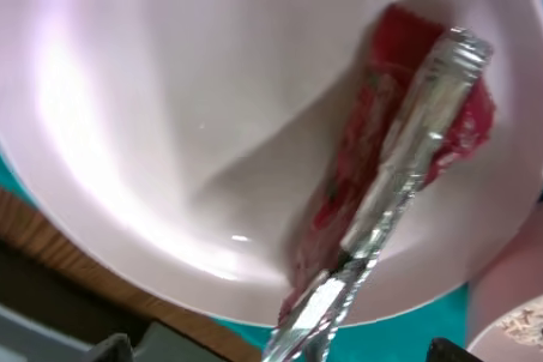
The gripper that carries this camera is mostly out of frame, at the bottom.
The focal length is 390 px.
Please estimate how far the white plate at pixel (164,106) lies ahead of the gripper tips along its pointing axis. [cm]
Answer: Roughly 7.6 cm.
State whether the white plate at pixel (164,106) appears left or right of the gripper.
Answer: Left for the white plate at pixel (164,106).
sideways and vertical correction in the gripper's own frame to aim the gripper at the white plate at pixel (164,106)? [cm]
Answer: You'd move 4.2 cm left and 4.8 cm up.
